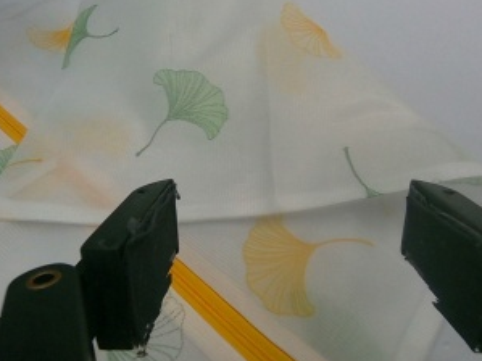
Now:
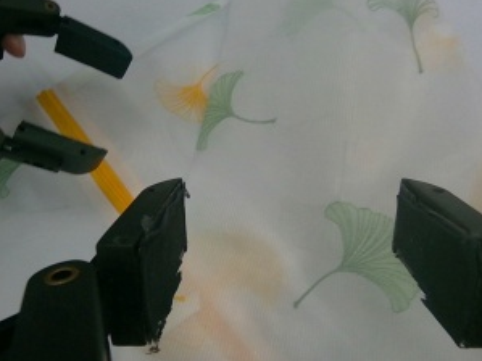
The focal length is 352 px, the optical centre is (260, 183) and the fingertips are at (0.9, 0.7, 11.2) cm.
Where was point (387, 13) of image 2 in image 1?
out of view
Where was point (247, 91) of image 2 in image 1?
[98, 15]
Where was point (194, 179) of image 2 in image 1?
[61, 89]
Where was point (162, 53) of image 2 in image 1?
[35, 11]
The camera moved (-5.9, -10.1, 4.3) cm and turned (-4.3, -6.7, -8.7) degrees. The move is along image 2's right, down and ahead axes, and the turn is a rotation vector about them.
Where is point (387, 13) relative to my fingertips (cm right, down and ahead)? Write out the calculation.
In image 1: out of view, so can't triangulate
Depth: about 24.9 cm
Right of the camera = (x - centre x) * depth / focal length = (387 - 260) * 24.9 / 352 = 9.0 cm
Down from the camera = (y - centre y) * depth / focal length = (13 - 183) * 24.9 / 352 = -12.0 cm
Offset = (right, down, depth) - fingertips = (9.0, -12.0, 24.9) - (0.9, 0.7, 11.2) = (8.1, -12.7, 13.7) cm
Is that point where the fingertips would close? no
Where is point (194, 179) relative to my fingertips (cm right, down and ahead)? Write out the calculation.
In image 1: (61, 89)
Lens distortion: small
Corrected for the turn = (61, 89) rotated by (4.3, 6.7, 8.7) degrees = (125, 41)
Shift in y = 41 - 179 = -138 px
Pixels from centre = 41 - 183 = -142 px
Depth = (focal length * move down - pixels from centre * move ahead) / shift = (352 * (-10.1) - (-142) * 4.3) / (-138) = (-3555.2 - (-610.6)) / (-138) = -2944.6 / (-138) = 21.3 cm
Right of the camera = (x - centre x) * depth / focal length = (194 - 260) * 21.3 / 352 = -4.0 cm
Down from the camera = (y - centre y) * depth / focal length = (179 - 183) * 21.3 / 352 = -0.2 cm
Offset = (right, down, depth) - fingertips = (-4.0, -0.2, 21.3) - (0.9, 0.7, 11.2) = (-4.9, -0.9, 10.1) cm
Is that point where the fingertips would close? no
